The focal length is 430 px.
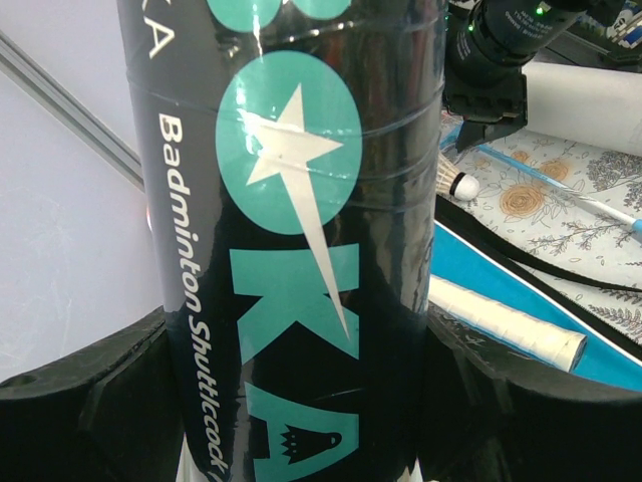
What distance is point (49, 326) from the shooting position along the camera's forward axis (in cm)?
44.7

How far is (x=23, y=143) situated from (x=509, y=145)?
23.00 inches

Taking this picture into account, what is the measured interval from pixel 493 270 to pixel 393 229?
333mm

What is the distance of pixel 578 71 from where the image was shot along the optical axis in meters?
0.396

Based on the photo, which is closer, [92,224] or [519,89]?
[519,89]

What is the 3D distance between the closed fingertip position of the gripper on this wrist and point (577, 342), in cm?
24.4

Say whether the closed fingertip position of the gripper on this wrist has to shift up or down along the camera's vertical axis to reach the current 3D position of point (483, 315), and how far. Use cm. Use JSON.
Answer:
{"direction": "down", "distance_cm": 4.0}

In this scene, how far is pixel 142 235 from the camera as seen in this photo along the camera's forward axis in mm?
683

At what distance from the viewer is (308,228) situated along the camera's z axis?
7.3 centimetres

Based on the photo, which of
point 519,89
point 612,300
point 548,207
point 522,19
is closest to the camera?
point 522,19

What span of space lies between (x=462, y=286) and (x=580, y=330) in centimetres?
9.6

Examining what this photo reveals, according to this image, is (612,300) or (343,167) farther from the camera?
(612,300)

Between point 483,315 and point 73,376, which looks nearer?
point 73,376

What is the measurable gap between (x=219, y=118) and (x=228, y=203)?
0.014 meters

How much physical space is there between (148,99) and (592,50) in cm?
48.8

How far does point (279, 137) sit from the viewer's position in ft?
0.223

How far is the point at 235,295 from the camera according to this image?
0.078m

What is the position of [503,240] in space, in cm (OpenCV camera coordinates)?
(16.4, 0.0, 39.0)

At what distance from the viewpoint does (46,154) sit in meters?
0.566

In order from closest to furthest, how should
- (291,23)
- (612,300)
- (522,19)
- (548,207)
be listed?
(291,23)
(522,19)
(612,300)
(548,207)

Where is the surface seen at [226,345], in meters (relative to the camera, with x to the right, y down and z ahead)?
(-0.018, 0.020, 0.083)

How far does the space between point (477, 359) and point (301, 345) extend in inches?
1.36

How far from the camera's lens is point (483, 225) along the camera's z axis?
1.356 feet

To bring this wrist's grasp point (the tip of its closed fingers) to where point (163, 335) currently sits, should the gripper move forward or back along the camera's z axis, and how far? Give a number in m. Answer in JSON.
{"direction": "back", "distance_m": 0.051}

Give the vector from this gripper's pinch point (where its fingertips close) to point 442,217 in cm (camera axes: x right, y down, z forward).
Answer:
(12.8, -4.4, 28.9)

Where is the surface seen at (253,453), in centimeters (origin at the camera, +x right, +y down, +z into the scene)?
(-1.5, 4.6, 9.1)

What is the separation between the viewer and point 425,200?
84 mm
